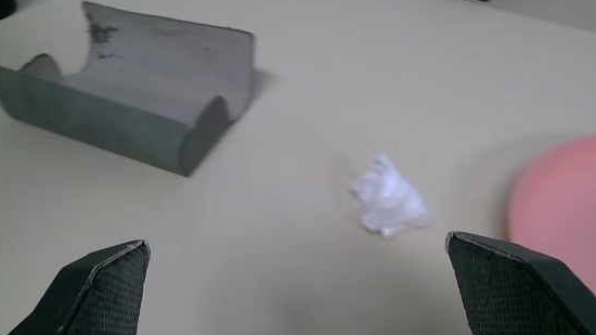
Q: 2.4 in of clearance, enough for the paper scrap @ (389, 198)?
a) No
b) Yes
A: b
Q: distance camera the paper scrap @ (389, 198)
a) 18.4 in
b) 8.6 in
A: b
